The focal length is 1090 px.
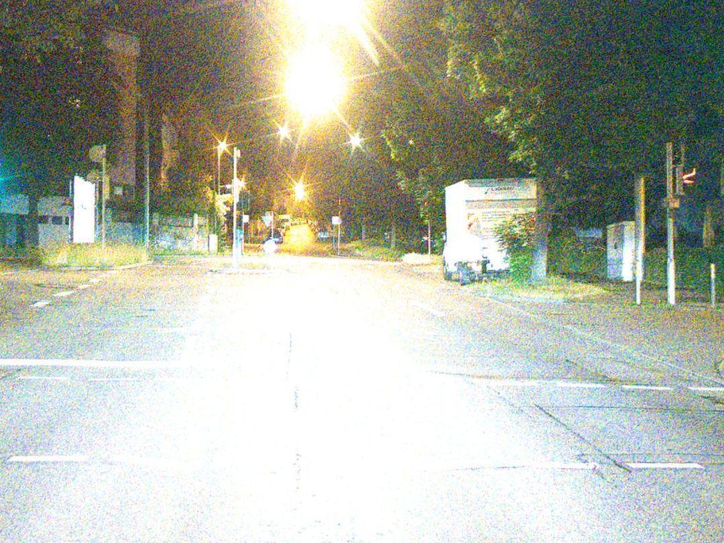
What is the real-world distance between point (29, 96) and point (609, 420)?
143ft

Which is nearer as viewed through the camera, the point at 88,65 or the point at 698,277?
the point at 698,277

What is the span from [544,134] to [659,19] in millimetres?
4184

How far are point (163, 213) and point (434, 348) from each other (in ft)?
188

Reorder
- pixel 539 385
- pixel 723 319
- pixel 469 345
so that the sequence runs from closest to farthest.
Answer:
pixel 539 385
pixel 469 345
pixel 723 319

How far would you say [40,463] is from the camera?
284 inches

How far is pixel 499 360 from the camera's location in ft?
45.0

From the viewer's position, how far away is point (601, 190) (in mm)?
54424

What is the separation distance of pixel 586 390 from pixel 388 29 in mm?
33879

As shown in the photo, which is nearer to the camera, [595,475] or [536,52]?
[595,475]

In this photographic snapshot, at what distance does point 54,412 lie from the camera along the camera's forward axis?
30.8 ft

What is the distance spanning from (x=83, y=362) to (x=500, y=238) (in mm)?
20577

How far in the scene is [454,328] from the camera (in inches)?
715

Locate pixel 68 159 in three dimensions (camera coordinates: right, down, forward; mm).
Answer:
(-12979, -4711, 47485)

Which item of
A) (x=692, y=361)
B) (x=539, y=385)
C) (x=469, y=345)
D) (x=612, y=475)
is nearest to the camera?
(x=612, y=475)

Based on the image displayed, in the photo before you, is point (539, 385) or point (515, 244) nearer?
point (539, 385)

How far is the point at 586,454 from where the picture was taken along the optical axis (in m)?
7.80

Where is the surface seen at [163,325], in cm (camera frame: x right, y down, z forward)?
(-323, 83, 1763)

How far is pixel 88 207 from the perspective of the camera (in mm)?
56399

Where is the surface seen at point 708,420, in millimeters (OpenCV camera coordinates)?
(2953, 1208, 9420)

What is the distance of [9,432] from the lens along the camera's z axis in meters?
8.34

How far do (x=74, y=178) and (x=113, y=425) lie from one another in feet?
154

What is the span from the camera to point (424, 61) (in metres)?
47.4
